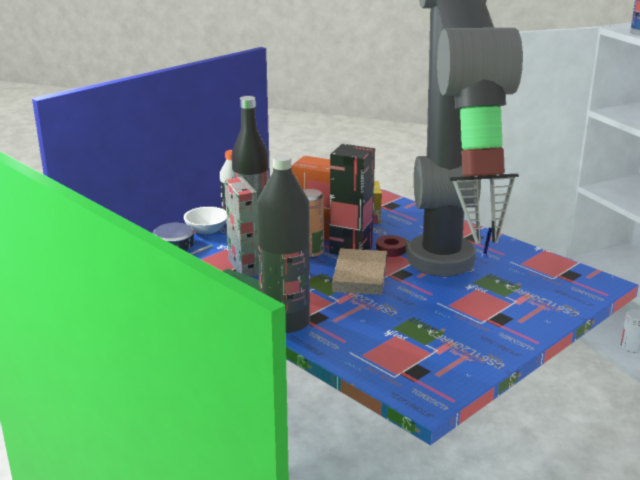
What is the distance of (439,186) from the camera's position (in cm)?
164.4

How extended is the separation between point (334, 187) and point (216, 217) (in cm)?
32.5

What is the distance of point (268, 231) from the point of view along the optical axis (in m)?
1.450

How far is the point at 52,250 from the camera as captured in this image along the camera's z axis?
1301 mm

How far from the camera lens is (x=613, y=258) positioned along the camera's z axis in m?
2.757

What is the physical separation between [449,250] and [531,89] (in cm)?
95.5

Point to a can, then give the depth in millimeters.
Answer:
[176, 234], 1805 millimeters

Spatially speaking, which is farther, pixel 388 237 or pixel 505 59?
pixel 388 237

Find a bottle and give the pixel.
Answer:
(285,243)

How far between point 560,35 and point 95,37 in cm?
341.7

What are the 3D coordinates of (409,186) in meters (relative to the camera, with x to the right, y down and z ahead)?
(0.405, -0.242, 3.948)

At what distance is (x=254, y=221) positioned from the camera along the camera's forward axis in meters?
1.664

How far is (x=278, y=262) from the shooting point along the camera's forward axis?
4.820 feet

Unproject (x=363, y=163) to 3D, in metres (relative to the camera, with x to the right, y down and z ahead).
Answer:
(0.084, -0.148, 1.686)

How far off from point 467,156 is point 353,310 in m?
0.392

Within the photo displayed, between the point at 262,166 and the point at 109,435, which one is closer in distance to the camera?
the point at 109,435

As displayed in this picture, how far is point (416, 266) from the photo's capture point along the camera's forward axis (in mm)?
1730

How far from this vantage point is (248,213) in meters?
1.652

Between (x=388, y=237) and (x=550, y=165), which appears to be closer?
(x=388, y=237)
